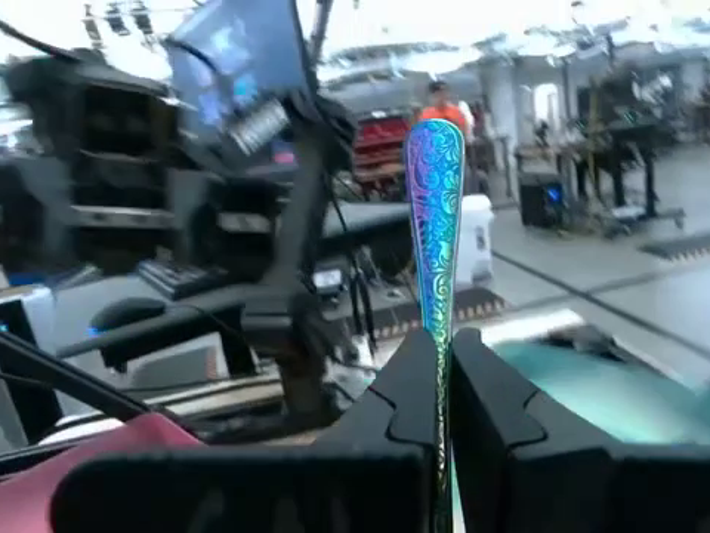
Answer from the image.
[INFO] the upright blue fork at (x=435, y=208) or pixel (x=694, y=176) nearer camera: upright blue fork at (x=435, y=208)
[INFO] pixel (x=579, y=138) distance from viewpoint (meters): 4.95
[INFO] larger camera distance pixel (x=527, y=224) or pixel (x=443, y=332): pixel (x=527, y=224)
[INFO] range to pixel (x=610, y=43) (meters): 4.84
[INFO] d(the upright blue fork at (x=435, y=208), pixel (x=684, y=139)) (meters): 6.01
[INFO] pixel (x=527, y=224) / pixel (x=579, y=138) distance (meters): 1.05
